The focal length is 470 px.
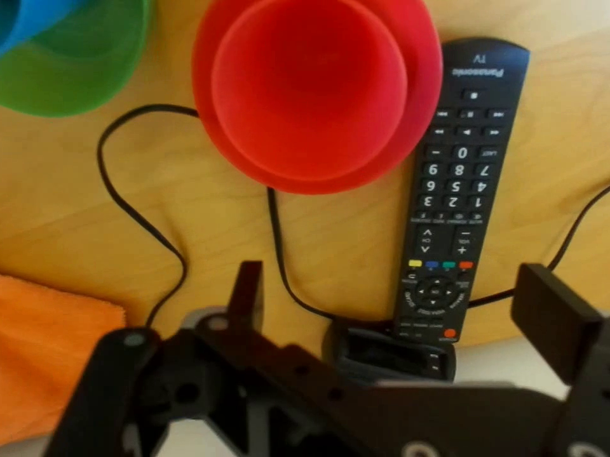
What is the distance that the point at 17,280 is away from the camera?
0.36 m

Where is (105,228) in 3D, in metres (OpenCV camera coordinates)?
(-0.148, 0.000, 0.342)

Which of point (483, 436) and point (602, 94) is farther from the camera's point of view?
point (602, 94)

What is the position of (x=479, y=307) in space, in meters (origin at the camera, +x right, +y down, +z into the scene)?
(0.138, 0.063, 0.372)

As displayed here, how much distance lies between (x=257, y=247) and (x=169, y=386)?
0.774 feet

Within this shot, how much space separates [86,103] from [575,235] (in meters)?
0.33

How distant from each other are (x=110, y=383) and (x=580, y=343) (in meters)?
0.12

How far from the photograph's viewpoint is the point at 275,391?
0.09 m

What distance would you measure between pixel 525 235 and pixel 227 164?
21.5 centimetres

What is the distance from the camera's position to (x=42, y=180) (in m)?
0.32

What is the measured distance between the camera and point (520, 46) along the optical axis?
0.809 ft

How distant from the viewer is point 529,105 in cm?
28.2

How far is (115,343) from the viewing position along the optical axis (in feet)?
0.34

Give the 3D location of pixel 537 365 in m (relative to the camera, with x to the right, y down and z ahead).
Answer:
(0.190, 0.112, 0.383)

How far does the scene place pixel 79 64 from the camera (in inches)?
10.56

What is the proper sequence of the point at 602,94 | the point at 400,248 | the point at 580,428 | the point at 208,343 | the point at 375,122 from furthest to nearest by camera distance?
the point at 400,248 → the point at 602,94 → the point at 375,122 → the point at 208,343 → the point at 580,428

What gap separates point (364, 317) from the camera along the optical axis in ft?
1.25

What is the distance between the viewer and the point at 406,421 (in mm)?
75

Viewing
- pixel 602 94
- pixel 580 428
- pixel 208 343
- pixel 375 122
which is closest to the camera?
pixel 580 428

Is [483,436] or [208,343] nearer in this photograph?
[483,436]

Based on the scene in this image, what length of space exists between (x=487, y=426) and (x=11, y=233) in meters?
0.37

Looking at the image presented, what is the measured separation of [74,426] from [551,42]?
29.0 centimetres

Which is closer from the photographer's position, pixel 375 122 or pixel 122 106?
pixel 375 122
